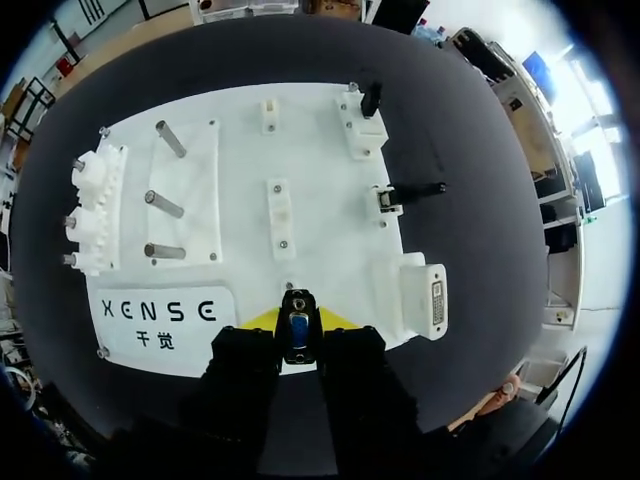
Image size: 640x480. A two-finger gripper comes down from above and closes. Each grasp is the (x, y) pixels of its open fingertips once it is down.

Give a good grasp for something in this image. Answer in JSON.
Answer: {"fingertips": [[248, 116], [292, 118]]}

